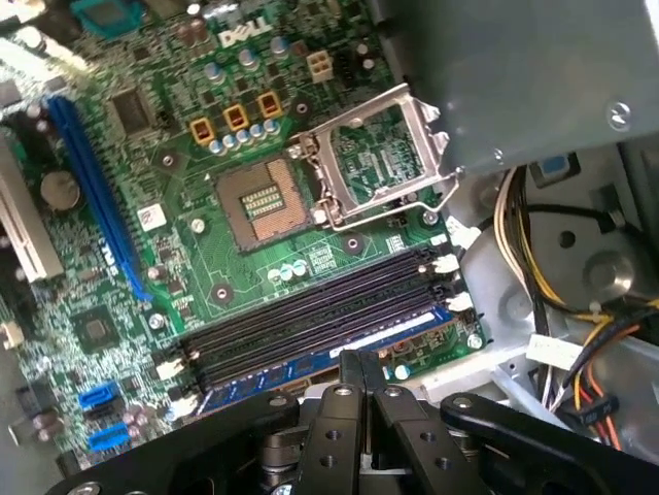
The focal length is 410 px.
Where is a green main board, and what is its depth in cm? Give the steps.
Pixel: (213, 278)
Edges: (87, 36), (263, 303)
Apparent span = sqrt((263 - 87)^2 + (303 - 36)^2) = 320 px
Actual span: about 16.4 cm
Depth = focal length * actual span / apparent span = 410 * 16.4 / 320 = 21.0 cm
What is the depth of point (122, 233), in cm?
20.8
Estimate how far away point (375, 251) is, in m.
0.218
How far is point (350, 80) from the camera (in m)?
0.209
